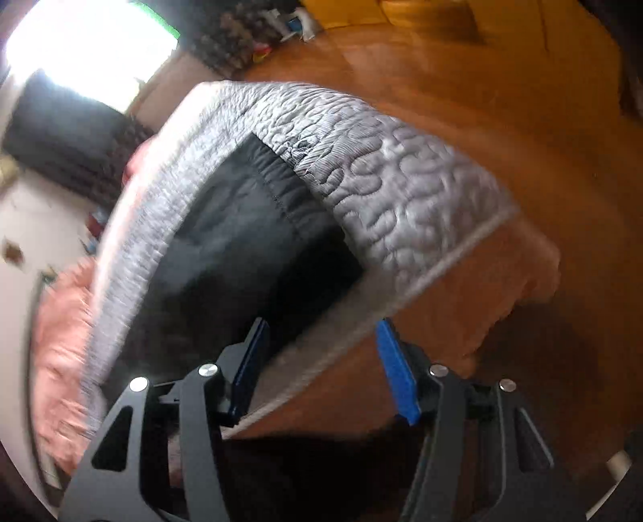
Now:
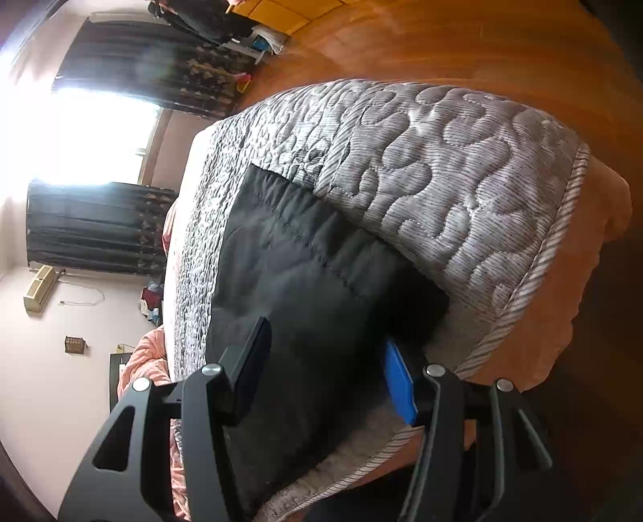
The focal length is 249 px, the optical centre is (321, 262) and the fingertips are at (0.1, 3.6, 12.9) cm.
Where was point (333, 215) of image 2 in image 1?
[302, 187]
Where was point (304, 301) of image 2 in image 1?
[258, 236]
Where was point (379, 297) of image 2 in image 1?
[312, 239]
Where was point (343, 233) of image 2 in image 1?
[303, 198]
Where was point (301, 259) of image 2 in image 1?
[267, 208]
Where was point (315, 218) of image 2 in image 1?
[288, 185]
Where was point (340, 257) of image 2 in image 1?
[296, 211]
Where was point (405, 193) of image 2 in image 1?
[357, 193]
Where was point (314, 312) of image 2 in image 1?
[262, 245]
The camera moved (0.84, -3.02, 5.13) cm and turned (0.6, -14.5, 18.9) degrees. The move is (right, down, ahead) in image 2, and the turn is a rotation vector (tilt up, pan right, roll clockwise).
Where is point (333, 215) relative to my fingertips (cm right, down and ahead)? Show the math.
In image 1: (302, 187)
Lens distortion: too large to triangulate
Depth by eye ≈ 15.7 cm
Right of the camera = (x - centre x) × depth / focal length = (333 - 321) × 15.7 / 249 = 0.8 cm
Down from the camera = (y - centre y) × depth / focal length = (215 - 262) × 15.7 / 249 = -3.0 cm
From the fingertips = (right, down, depth) - fingertips = (0.8, -3.0, 15.7) - (0.1, 3.6, 12.9) = (0.7, -6.6, 2.8) cm
Between the fingers? no
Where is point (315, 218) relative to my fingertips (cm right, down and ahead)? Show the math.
In image 1: (288, 185)
Lens distortion: too large to triangulate
Depth by eye ≈ 16.3 cm
Right of the camera = (x - centre x) × depth / focal length = (315 - 321) × 16.3 / 249 = -0.4 cm
Down from the camera = (y - centre y) × depth / focal length = (218 - 262) × 16.3 / 249 = -2.9 cm
From the fingertips = (right, down, depth) - fingertips = (-0.4, -2.9, 16.3) - (0.1, 3.6, 12.9) = (-0.5, -6.5, 3.4) cm
Between the fingers? no
